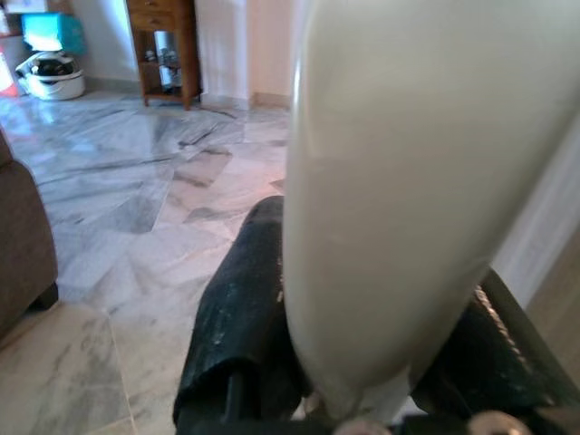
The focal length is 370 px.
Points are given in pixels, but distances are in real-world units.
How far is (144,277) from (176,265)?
0.108 m

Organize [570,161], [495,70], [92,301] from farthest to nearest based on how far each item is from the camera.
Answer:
[92,301], [570,161], [495,70]

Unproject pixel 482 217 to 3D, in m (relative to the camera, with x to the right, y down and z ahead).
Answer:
(0.033, 0.001, 0.063)

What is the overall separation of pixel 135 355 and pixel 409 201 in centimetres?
106.0

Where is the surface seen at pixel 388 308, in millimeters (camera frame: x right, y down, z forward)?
(19, 18, 70)

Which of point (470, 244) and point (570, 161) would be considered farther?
point (570, 161)

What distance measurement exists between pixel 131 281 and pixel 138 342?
0.809 feet

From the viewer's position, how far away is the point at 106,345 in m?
0.982

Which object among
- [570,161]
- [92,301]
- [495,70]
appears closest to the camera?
[495,70]

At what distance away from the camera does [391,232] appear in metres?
0.065

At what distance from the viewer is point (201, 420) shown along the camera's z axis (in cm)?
6.9

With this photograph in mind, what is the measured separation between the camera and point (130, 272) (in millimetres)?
1213

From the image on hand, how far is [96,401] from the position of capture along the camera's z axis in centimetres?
86.3

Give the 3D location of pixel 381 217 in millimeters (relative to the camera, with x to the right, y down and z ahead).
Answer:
(16, 1, 64)

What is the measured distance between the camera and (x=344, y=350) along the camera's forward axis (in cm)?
7.4

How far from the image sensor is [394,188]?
0.201ft

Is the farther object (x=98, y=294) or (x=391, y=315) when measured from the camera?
(x=98, y=294)

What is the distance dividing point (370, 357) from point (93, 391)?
1.022 meters

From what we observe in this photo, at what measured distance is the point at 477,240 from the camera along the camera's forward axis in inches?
2.54

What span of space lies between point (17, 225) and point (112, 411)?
1.582 feet

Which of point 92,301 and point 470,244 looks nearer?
point 470,244

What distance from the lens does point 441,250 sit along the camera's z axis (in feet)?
0.211

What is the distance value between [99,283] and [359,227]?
4.202ft
